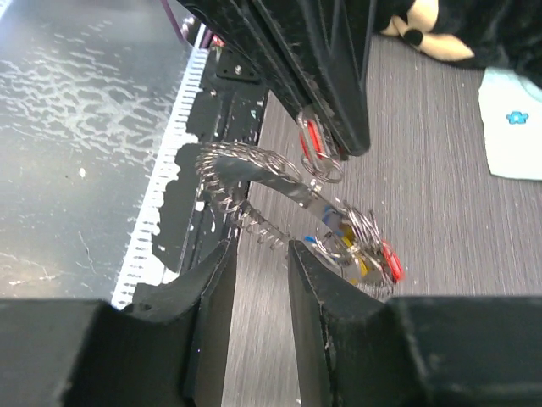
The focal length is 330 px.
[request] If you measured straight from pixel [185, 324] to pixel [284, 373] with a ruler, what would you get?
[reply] The distance is about 33.4 centimeters.
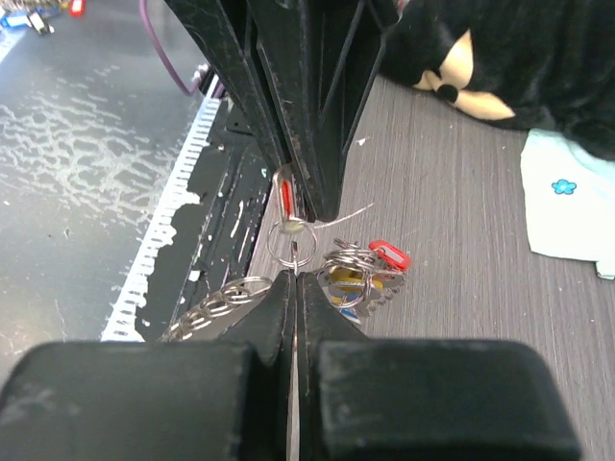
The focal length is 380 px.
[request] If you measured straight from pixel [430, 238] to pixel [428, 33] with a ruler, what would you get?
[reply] The distance is about 25.7 centimeters.
